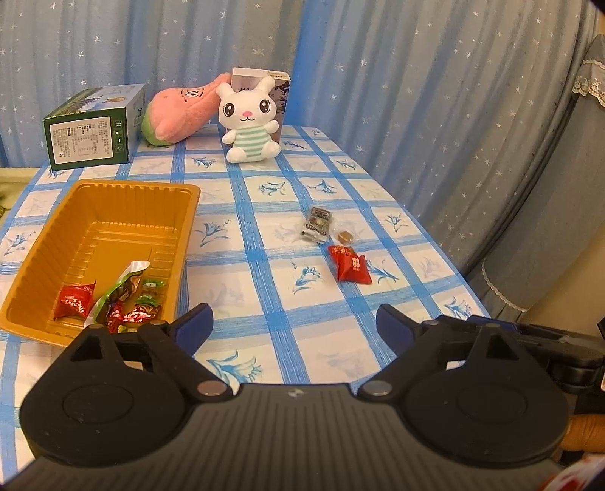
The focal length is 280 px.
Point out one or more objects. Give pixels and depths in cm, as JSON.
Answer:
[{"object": "orange tray", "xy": [114, 187], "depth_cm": 35.9}]

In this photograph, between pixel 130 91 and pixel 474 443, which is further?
pixel 130 91

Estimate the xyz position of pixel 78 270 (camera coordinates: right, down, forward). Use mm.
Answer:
(-302, 44, 307)

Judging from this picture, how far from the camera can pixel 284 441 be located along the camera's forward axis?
4.4 cm

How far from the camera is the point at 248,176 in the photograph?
557mm

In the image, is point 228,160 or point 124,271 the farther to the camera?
point 228,160

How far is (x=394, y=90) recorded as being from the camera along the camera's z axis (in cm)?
78.5

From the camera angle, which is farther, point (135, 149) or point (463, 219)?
point (463, 219)

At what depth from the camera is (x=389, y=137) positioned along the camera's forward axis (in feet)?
2.872

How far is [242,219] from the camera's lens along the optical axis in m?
0.459

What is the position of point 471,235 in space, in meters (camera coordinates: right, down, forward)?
(0.871, -0.016, 1.196)

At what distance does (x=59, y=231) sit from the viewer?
0.947ft

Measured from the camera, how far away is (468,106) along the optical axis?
83.2 centimetres

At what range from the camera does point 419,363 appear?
6.8 centimetres

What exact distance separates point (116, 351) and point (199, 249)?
0.336 m

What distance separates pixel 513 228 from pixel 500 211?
0.103 m

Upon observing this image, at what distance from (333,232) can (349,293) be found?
12.9 centimetres

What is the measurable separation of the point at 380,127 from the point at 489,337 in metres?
0.926
